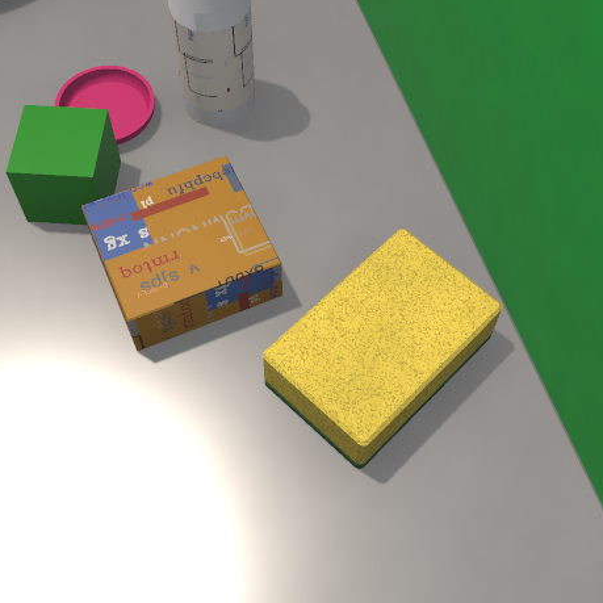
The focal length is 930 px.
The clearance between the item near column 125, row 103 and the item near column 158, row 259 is 5.7 cm.
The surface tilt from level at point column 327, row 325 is 0°.
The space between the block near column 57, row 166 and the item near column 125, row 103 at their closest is 0.5 cm.
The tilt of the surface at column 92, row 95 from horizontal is 0°.
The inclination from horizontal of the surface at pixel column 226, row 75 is 90°.
